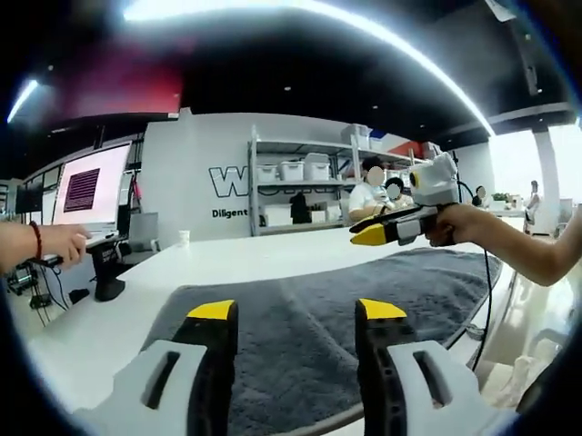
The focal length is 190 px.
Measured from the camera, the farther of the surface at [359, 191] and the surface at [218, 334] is the surface at [359, 191].
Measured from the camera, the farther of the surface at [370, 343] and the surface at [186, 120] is the surface at [186, 120].
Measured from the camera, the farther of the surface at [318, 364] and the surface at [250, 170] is the surface at [250, 170].
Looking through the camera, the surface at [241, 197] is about 2.8 m away.
